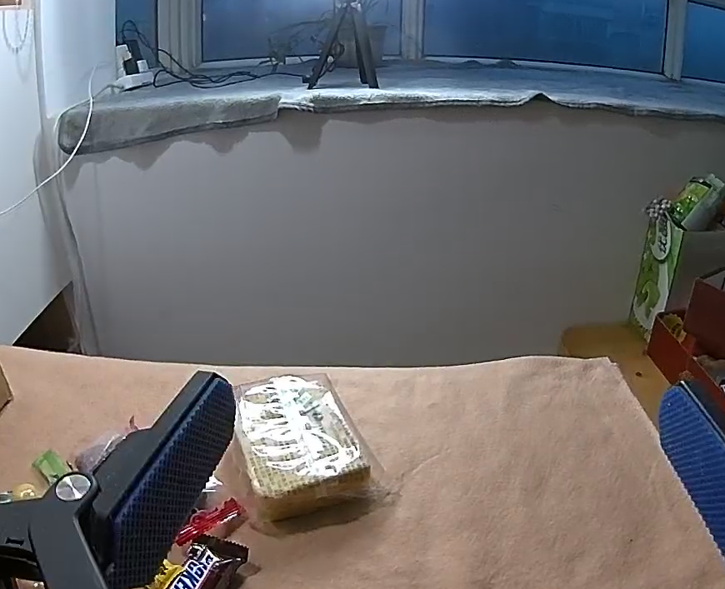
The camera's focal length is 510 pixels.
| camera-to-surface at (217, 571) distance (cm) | 26.8 |
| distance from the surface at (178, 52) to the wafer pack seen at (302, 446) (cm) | 141.5 |
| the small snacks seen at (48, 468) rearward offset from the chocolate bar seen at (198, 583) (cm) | 8.3 |
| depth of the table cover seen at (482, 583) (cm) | 27.0 |
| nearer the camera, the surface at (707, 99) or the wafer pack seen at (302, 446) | wafer pack seen at (302, 446) |
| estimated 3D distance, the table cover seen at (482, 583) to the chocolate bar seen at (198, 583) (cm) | 16.7 |
